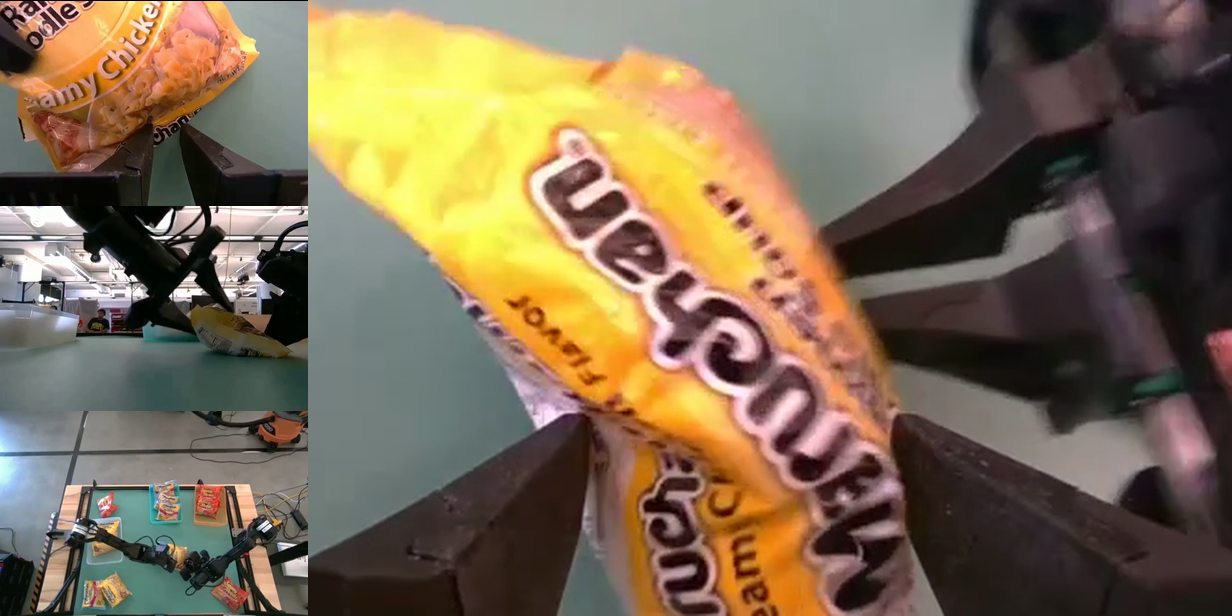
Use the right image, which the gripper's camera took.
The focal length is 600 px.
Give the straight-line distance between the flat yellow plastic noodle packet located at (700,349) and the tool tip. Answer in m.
0.027 m.

